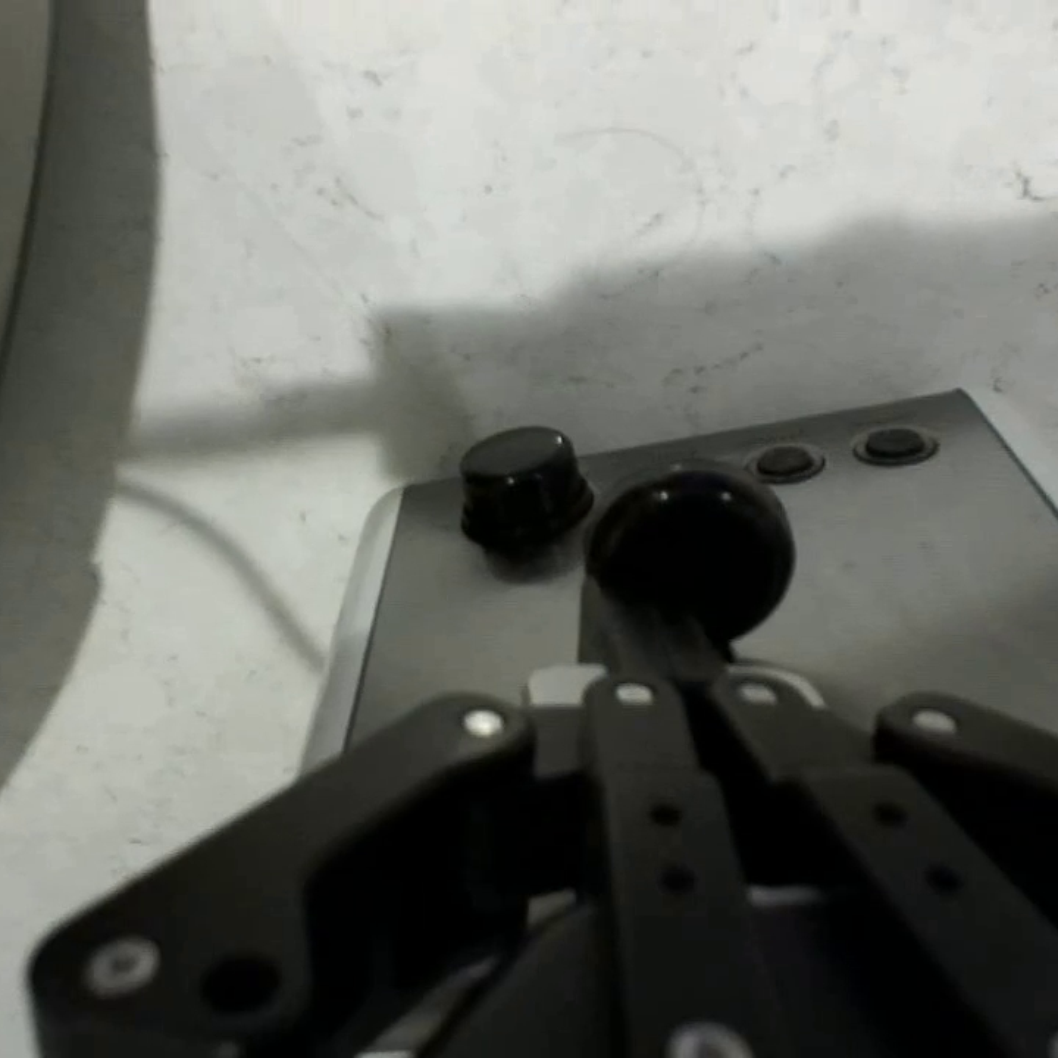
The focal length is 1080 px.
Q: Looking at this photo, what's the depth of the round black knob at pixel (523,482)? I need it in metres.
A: Approx. 0.221 m
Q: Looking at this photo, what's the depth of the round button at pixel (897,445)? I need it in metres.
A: Approx. 0.223 m
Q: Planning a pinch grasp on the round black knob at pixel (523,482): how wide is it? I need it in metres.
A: Approx. 0.026 m
